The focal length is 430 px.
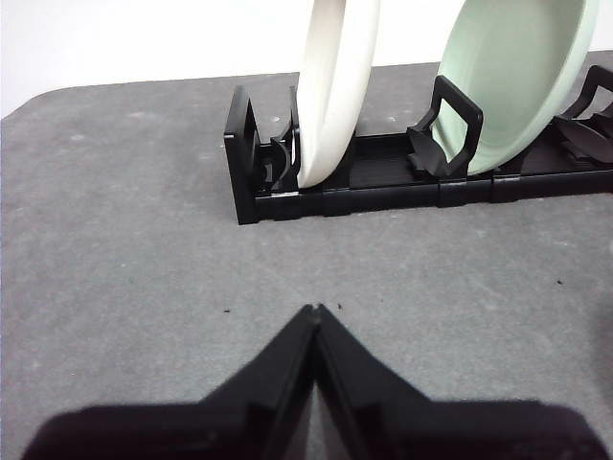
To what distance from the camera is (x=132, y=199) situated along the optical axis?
15.71 inches

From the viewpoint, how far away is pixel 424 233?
0.338 meters

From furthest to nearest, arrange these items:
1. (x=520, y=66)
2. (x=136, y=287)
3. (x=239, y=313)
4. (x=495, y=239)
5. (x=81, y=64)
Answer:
(x=81, y=64) > (x=520, y=66) > (x=495, y=239) > (x=136, y=287) > (x=239, y=313)

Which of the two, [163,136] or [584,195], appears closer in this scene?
[584,195]

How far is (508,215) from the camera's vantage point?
35.1 centimetres

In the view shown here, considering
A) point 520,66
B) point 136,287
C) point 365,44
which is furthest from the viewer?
point 520,66

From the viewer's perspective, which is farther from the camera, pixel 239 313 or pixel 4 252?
pixel 4 252

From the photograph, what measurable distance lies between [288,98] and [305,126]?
0.241 metres

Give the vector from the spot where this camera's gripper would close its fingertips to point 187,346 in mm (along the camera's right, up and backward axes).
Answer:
(-75, -42, -127)

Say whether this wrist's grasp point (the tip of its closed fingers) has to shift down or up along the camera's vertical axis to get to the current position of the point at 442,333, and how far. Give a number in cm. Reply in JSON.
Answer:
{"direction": "down", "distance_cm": 3.4}

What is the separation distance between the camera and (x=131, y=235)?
35.3cm

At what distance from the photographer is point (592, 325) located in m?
0.258

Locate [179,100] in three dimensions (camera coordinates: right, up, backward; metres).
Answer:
(-0.188, 0.183, -0.611)

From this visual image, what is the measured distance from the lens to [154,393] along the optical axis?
23.5cm

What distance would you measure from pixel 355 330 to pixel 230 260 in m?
0.112

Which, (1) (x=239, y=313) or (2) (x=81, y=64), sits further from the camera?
(2) (x=81, y=64)

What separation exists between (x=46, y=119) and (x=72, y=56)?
145 mm

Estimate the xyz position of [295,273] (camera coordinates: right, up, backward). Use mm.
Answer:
(-13, -30, -307)

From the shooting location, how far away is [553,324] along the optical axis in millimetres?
260

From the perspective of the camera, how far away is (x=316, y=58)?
403 mm

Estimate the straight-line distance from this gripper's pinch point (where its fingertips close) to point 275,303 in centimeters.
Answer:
15.5

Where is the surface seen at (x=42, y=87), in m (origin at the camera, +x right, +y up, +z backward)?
(-0.425, 0.225, -0.685)

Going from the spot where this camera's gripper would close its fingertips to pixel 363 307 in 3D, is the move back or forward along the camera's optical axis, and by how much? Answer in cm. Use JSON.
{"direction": "forward", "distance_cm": 14.6}

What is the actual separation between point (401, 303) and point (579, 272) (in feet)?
0.409

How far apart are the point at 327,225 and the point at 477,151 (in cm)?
13.7

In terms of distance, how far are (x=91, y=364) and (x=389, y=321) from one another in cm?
17.7

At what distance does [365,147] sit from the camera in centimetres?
44.1
